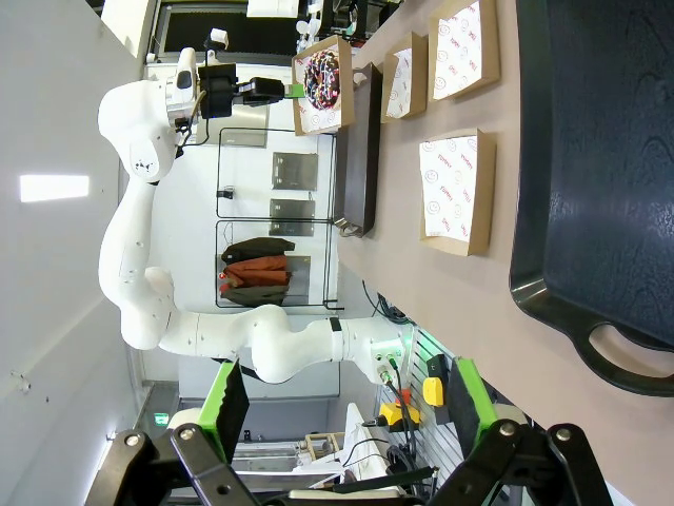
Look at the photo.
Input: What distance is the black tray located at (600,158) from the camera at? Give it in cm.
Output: 24.7 centimeters
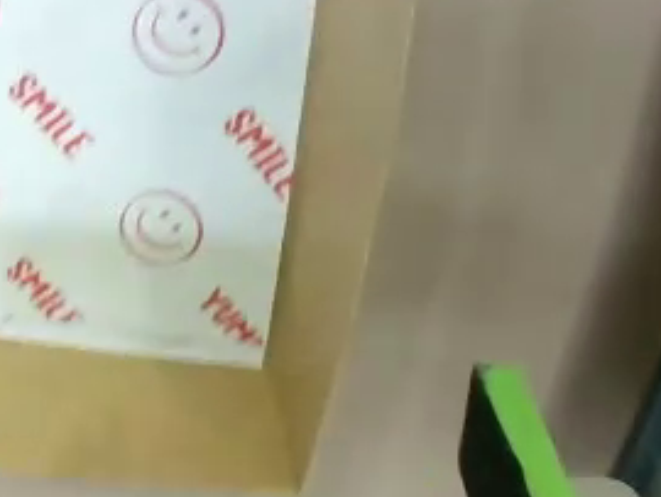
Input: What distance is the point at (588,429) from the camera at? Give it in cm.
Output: 22.9 centimeters
